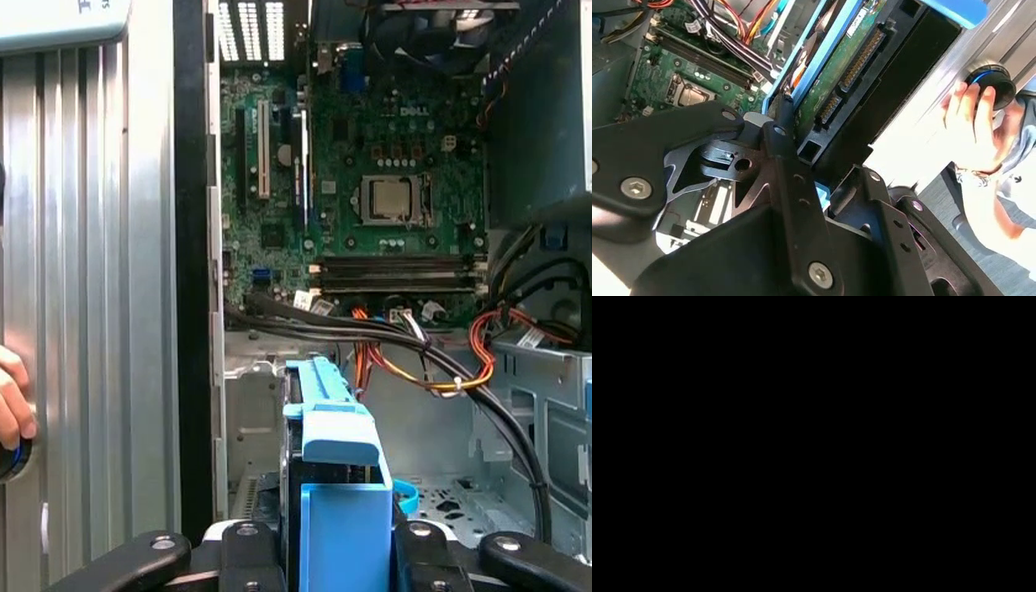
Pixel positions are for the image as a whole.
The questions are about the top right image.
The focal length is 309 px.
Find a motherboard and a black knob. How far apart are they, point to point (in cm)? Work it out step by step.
Motherboard: at (685, 72), depth ≈ 43.3 cm
Black knob: at (994, 85), depth ≈ 40.3 cm
Gap across the image ≈ 41.9 cm
Depth gap = 43.3 − 40.3 = 3.0 cm
Distance = √(gap across the image² + depth gap²) = √(41.9² + 3.0²) = 42.0 cm
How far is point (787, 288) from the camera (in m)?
0.062
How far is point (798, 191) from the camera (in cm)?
8.7
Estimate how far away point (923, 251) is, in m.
0.104
